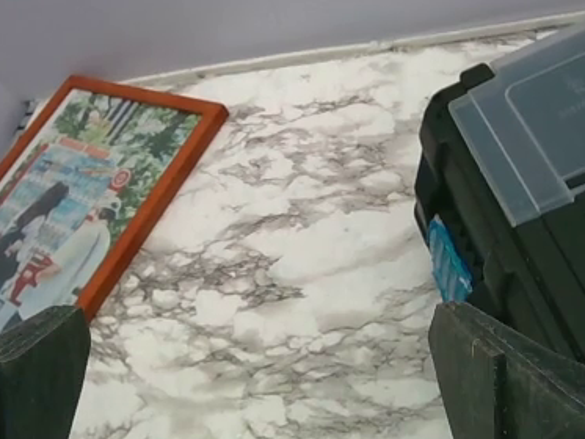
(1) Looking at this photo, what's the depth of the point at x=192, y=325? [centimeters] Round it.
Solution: about 64 cm
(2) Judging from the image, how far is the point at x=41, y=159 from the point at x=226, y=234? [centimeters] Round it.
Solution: about 37 cm
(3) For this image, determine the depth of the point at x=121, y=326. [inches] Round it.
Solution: about 27 in
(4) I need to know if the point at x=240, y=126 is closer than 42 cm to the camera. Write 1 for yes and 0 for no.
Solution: 0
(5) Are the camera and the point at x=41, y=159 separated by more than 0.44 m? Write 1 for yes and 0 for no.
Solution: 1
